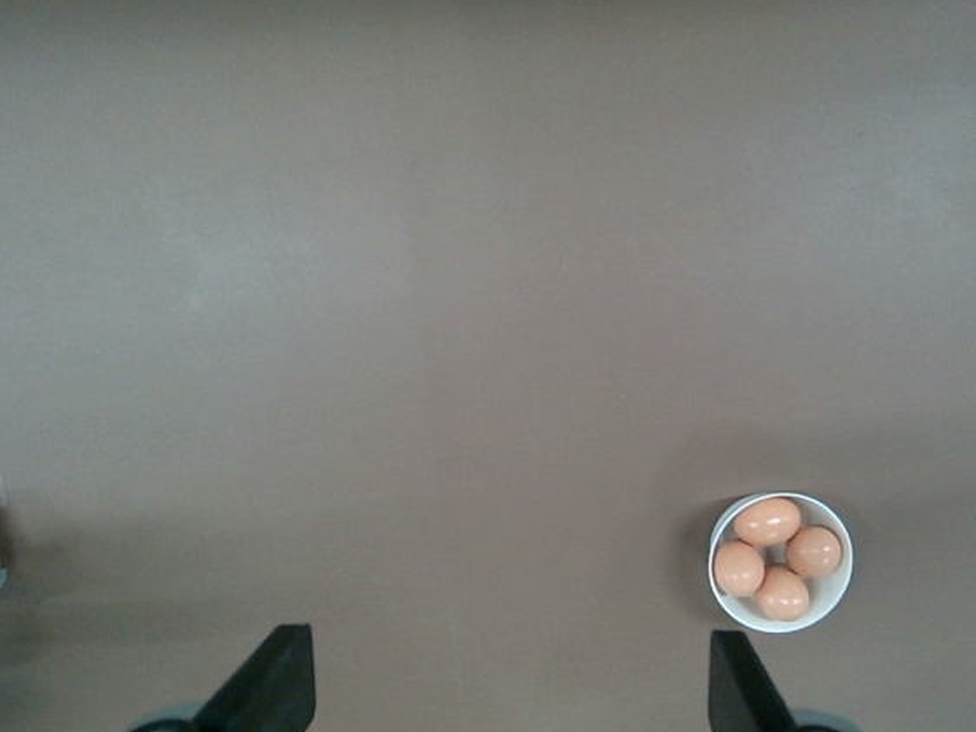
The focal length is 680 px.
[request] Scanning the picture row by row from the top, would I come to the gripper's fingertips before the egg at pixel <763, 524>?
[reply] No.
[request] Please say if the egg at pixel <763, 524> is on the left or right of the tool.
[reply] Right.
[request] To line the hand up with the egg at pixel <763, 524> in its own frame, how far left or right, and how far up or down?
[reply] 17.5 centimetres to the right; 8.5 centimetres down.
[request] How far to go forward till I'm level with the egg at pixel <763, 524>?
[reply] 36.4 centimetres.
